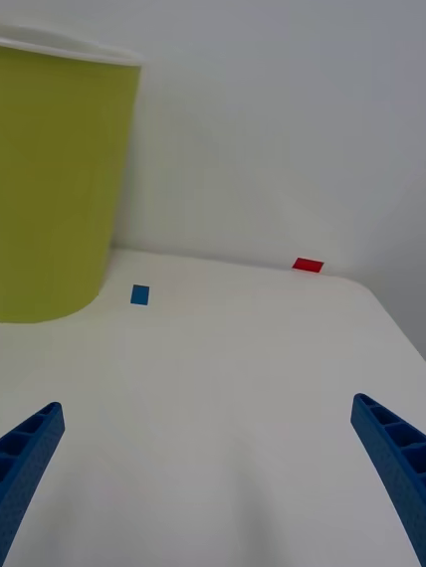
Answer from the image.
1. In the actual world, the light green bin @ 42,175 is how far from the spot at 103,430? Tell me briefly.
197 mm
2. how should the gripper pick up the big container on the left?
Grip it gently by the side wall or rim and keep it upright in case there's something inside.
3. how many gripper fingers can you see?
There are two, one at each side of the frame.
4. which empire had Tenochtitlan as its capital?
The Aztec Empire
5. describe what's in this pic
A yellow-green container with a pale rim stands on a white surface near a small blue patch and a small red patch, with blue gripper fingers at the lower edges.
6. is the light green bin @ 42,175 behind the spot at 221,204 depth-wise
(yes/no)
No.
